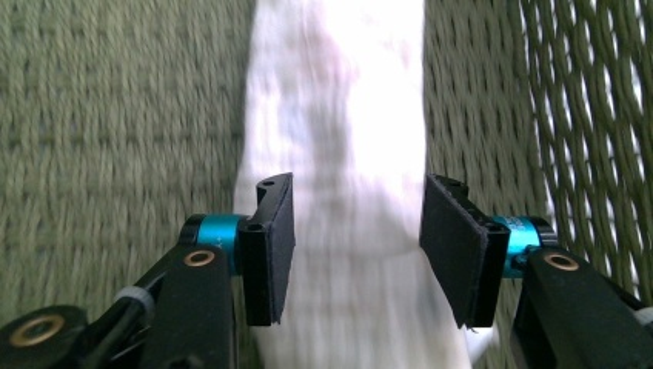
Seen from the camera, pixel (x=39, y=176) lies at a depth of 13.0 cm.
In the real scene, the cloth at (x=339, y=116) and pixel (x=504, y=177) are separated by 9.0 cm, point to point.
The z-distance from the camera to pixel (x=82, y=86) is 13.5 cm.
Depth-wise, of the cloth at (x=339, y=116) and pixel (x=196, y=234), the nearer is pixel (x=196, y=234).
